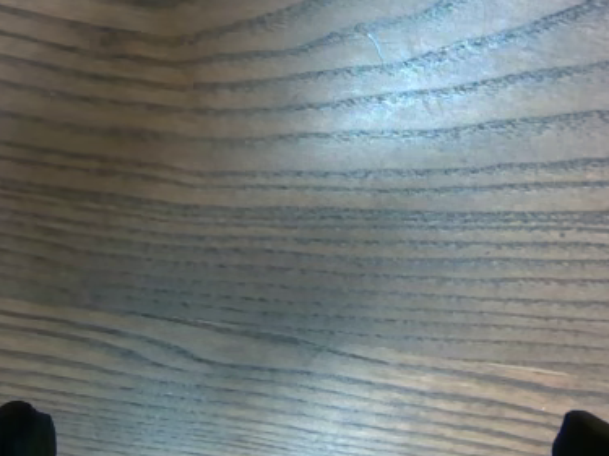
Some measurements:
Estimate the real-world distance between the surface at (117, 59) and the surface at (226, 417).
Roughly 4.9 inches.
Estimate the real-world distance between the surface at (582, 206) and the surface at (557, 224).
Roughly 0.4 inches.
Estimate the real-world distance between the surface at (298, 385) and the surface at (351, 94).
Roughly 4.0 inches.
Which of the two, the surface at (298, 385) or the surface at (117, 59), is further from the camera?
the surface at (298, 385)
